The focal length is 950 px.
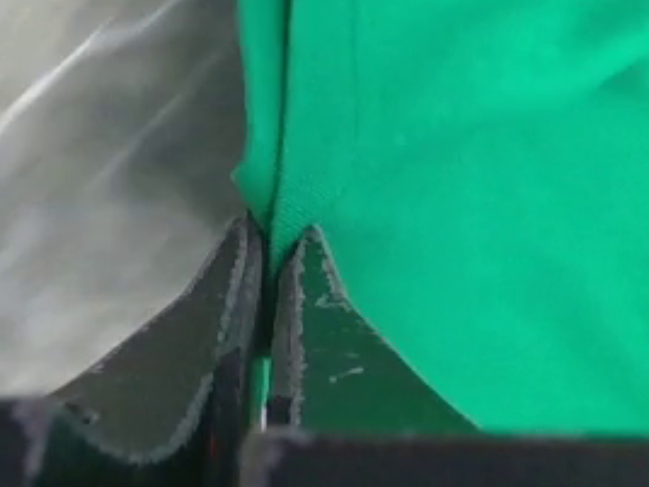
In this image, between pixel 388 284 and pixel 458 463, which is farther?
pixel 388 284

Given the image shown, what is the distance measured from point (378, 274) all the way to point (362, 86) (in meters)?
0.07

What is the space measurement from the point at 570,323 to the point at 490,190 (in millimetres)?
71

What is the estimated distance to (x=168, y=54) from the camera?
0.25 meters

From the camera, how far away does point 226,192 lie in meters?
0.27

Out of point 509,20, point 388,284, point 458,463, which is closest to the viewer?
point 458,463

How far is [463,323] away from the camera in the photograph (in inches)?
13.20

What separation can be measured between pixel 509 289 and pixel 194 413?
273 mm

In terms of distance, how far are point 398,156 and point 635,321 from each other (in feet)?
0.47

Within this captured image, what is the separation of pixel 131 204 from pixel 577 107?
0.16m

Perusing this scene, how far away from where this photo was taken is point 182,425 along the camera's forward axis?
75mm

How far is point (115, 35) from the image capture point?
238mm

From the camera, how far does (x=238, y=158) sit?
0.892ft

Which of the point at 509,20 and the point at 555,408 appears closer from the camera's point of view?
the point at 509,20

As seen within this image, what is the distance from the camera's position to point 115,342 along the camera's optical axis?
0.27 meters

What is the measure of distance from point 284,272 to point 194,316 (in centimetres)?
2.2

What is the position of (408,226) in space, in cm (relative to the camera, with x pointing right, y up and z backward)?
(2.7, 0.6, -31.0)

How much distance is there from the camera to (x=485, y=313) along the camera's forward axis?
13.35 inches

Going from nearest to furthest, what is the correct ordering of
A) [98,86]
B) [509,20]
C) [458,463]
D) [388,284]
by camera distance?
[458,463] → [98,86] → [509,20] → [388,284]

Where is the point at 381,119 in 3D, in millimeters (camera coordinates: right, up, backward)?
(17, 37, -285)

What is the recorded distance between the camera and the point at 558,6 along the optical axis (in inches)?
11.97

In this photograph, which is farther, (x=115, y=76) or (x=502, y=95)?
(x=502, y=95)

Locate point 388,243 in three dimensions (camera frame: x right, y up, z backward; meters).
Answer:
(0.021, 0.000, -0.308)
